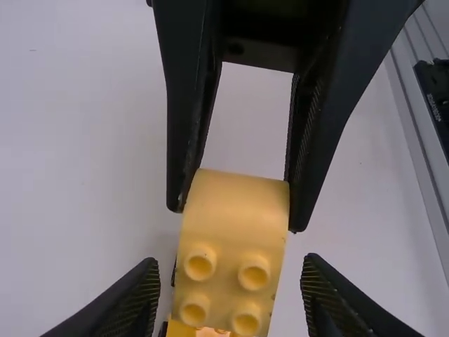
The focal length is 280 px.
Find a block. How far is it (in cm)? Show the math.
Position in the image: (231, 246)
Edge pixels: (178, 251), (282, 266)
Apparent size = sqrt((282 - 178)^2 + (266 - 251)^2) = 105 px
True size: about 3.0 cm
Depth = focal length * true size / apparent size = 280 * 3.0 / 105 = 8.0 cm
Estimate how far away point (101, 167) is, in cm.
22.9
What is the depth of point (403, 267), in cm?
27.0
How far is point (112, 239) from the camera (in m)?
0.20
